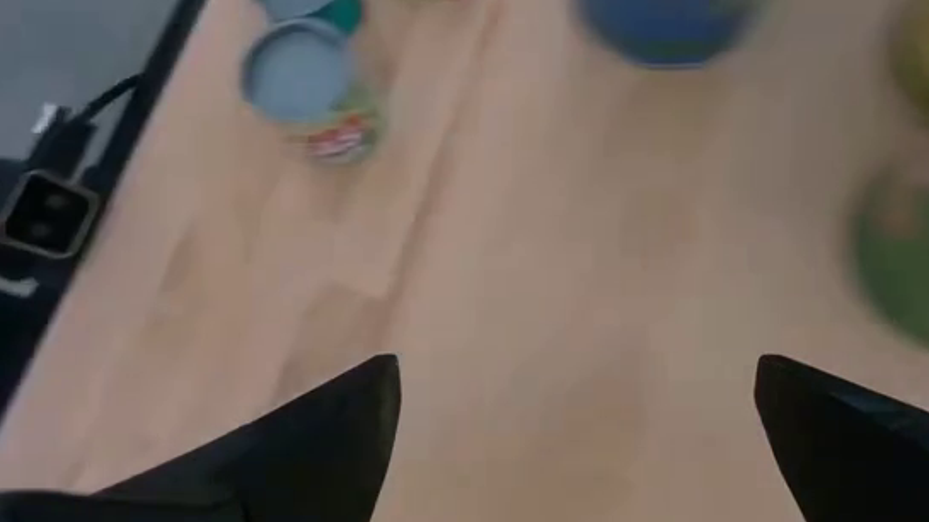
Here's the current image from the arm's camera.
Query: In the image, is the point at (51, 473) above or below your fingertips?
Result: In the image, the point at (51, 473) is below the fingertips.
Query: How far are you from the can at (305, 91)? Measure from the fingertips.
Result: About 26.5 centimetres straight-line.
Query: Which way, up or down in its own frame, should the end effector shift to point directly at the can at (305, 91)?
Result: You'd move up.
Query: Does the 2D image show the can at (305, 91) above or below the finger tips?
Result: In the 2D image, the can at (305, 91) is above the finger tips.
